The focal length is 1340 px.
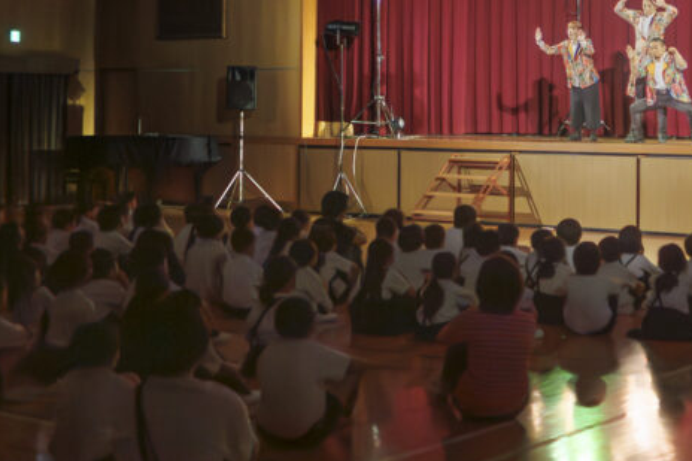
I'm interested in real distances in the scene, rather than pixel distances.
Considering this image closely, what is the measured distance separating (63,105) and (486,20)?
558 centimetres

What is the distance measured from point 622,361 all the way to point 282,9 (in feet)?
32.8

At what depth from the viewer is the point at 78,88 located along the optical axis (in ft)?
57.8

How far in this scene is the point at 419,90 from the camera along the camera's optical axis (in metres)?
17.2

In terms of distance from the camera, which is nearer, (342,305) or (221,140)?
(342,305)

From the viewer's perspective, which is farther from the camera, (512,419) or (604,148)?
(604,148)

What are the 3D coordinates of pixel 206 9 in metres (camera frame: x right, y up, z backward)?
(-1.79, 2.83, -17.00)

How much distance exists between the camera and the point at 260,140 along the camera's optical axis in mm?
16558

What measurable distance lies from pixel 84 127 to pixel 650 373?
1233 cm

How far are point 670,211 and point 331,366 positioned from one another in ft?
29.9

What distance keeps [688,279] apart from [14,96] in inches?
426

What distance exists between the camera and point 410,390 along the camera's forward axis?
653cm

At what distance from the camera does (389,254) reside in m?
7.71

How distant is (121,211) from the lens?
28.5 ft

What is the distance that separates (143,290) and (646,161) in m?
9.91

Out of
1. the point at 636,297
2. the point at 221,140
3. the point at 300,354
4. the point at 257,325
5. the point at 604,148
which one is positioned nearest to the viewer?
the point at 300,354

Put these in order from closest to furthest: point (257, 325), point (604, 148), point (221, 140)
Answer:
point (257, 325) → point (604, 148) → point (221, 140)

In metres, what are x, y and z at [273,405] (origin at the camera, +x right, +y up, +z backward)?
(-0.29, -0.69, -5.32)

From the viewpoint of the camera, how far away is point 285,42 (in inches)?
646

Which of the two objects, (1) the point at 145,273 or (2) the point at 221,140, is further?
(2) the point at 221,140

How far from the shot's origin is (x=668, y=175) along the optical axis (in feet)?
44.7

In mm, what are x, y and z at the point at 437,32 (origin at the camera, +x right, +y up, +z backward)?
(1168, 2529, -16998)

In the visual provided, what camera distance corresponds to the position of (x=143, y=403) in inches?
146
